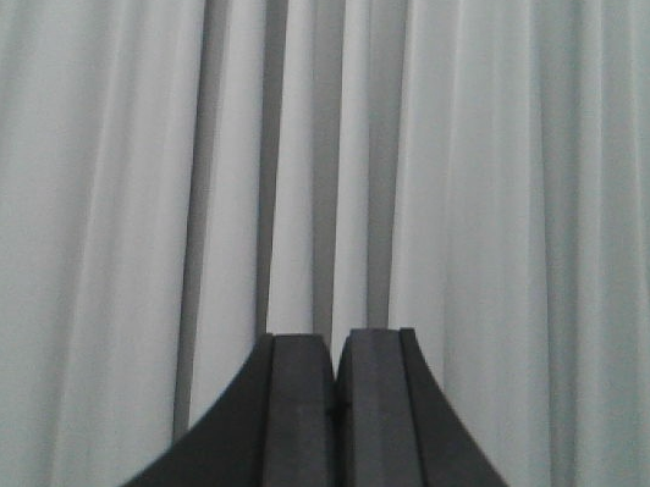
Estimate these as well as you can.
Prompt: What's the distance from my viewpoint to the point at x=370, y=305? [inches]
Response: 32.2 in

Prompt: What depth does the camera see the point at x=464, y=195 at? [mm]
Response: 819 mm

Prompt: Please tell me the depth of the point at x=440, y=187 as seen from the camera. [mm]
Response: 824 mm

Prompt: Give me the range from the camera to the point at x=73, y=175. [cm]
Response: 85.2 cm

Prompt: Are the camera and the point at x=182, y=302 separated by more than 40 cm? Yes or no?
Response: Yes

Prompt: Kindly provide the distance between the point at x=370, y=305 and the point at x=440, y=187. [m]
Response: 0.189 m

